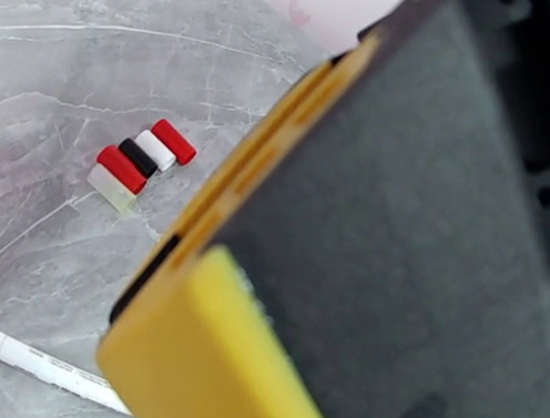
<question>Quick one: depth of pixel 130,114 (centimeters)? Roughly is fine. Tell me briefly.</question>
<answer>Roughly 36 centimetres from the viewpoint.</answer>
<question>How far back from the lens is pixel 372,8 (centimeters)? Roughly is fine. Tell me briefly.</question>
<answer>57 centimetres or so.</answer>
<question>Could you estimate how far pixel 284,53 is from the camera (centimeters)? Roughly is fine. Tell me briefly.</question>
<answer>Roughly 51 centimetres.</answer>
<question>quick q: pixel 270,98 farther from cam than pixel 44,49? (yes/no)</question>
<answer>Yes.</answer>
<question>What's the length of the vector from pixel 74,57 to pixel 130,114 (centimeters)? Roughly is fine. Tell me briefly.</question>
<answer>It comes to 8 centimetres.</answer>
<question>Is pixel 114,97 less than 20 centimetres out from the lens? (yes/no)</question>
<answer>No.</answer>
